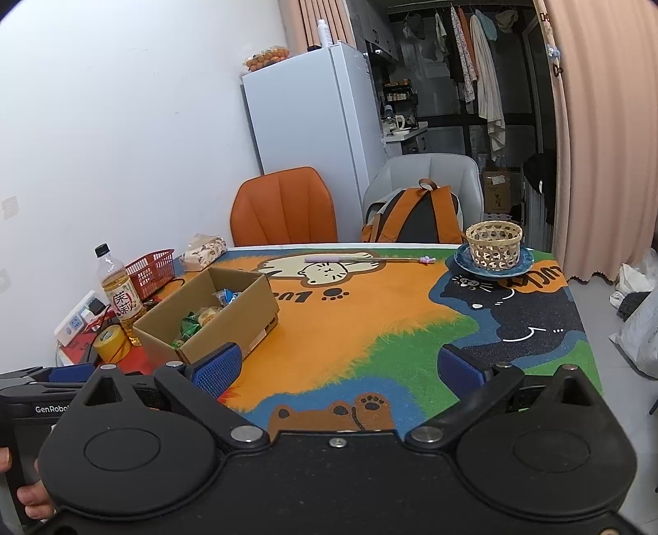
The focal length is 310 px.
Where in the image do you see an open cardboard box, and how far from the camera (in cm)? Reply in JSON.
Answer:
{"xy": [230, 325], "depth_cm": 43.2}

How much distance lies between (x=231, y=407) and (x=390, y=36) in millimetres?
3306

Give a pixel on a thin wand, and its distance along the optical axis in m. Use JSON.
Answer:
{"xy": [362, 259], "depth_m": 0.706}

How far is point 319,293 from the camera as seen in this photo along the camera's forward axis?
2.032 ft

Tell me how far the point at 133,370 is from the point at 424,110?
11.351 ft

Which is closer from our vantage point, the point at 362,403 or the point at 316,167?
the point at 362,403

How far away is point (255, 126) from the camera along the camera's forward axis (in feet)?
4.470

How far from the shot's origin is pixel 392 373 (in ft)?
1.290

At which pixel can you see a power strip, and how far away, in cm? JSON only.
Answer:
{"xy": [76, 325], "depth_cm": 62.6}

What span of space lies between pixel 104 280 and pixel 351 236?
45.26 inches

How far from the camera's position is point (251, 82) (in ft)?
4.095

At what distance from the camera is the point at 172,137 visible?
39.51 inches

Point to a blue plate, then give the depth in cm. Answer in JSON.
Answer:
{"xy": [463, 264], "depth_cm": 55.0}

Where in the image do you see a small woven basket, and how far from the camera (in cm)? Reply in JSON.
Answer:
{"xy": [494, 245], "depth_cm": 49.5}

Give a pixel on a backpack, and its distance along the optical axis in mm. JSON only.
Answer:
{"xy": [415, 218], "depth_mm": 967}

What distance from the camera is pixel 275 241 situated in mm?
1409

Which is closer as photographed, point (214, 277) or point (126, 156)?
point (214, 277)

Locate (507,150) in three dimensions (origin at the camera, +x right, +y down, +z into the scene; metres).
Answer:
(1.819, -1.302, 2.762)

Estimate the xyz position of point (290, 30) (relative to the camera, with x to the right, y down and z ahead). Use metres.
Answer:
(-0.305, -1.544, 1.512)

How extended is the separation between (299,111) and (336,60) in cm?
29.6

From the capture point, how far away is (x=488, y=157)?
8.979 ft

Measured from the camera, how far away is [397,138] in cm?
194.4
